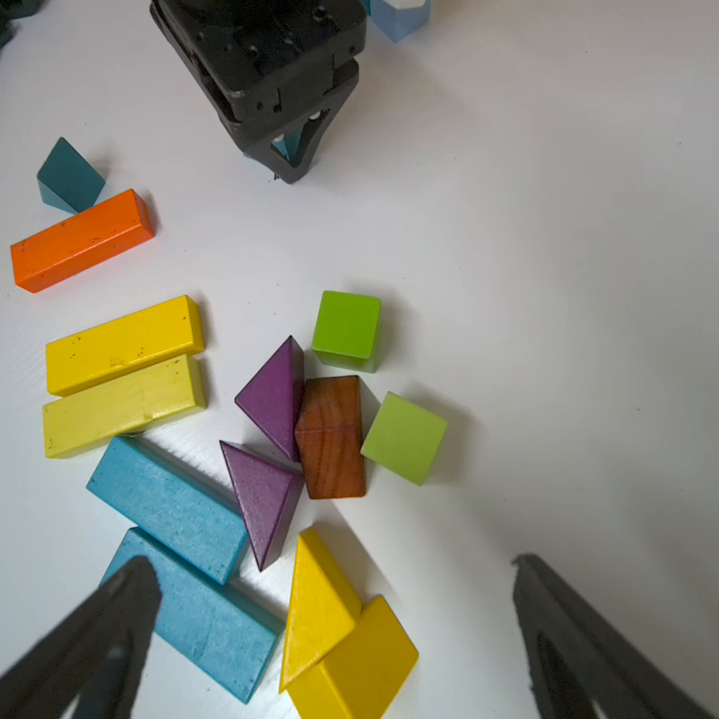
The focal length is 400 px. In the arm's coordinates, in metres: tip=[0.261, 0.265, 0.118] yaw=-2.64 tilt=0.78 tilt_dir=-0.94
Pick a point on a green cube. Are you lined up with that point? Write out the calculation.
Green cube: pixel (404, 438)
Going straight down, the gripper lands at: (352, 535)
Gap right in the image ≈ 0.026 m
Gap up in the image ≈ 0.042 m
Image right, in the arm's axes = (cos(yaw), sin(yaw)) = (cos(-2.64), sin(-2.64)) = (-0.877, -0.481)
Image up, in the arm's axes = (-sin(yaw), cos(yaw)) = (0.481, -0.877)
Move = gap right × image right + gap up × image up = 0.026 × (-0.877, -0.481) + 0.042 × (0.481, -0.877) = (-0.003, -0.049) m
New position = tip + move = (0.261, 0.265) + (-0.003, -0.049) = (0.258, 0.216) m
Length of the move = √((-0.003)² + (-0.049)²) = 0.049 m
Lined up (within 0.02 m)? 0.049 ≥ 0.02, so no
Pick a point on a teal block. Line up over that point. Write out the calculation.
Teal block: pixel (157, 495)
Going straight down, the gripper lands at: (352, 535)
Gap right in the image ≈ -0.099 m
Gap up in the image ≈ 0.017 m
Image right, in the arm's axes = (cos(yaw), sin(yaw)) = (cos(-2.64), sin(-2.64)) = (-0.877, -0.481)
Image up, in the arm's axes = (-sin(yaw), cos(yaw)) = (0.481, -0.877)
Move = gap right × image right + gap up × image up = -0.099 × (-0.877, -0.481) + 0.017 × (0.481, -0.877) = (0.095, 0.033) m
New position = tip + move = (0.261, 0.265) + (0.095, 0.033) = (0.356, 0.298) m
Length of the move = √(0.095² + 0.033²) = 0.101 m
Lined up already (within 0.02 m)? 0.101 ≥ 0.02, so no
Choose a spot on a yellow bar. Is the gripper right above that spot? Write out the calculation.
Yellow bar: pixel (157, 393)
Going straight down, the gripper lands at: (352, 535)
Gap right in the image ≈ -0.104 m
Gap up in the image ≈ 0.068 m
Image right, in the arm's axes = (cos(yaw), sin(yaw)) = (cos(-2.64), sin(-2.64)) = (-0.877, -0.481)
Image up, in the arm's axes = (-sin(yaw), cos(yaw)) = (0.481, -0.877)
Move = gap right × image right + gap up × image up = -0.104 × (-0.877, -0.481) + 0.068 × (0.481, -0.877) = (0.124, -0.010) m
New position = tip + move = (0.261, 0.265) + (0.124, -0.010) = (0.385, 0.255) m
Length of the move = √(0.124² + (-0.010)²) = 0.124 m
Lined up (within 0.02 m)? 0.124 ≥ 0.02, so no
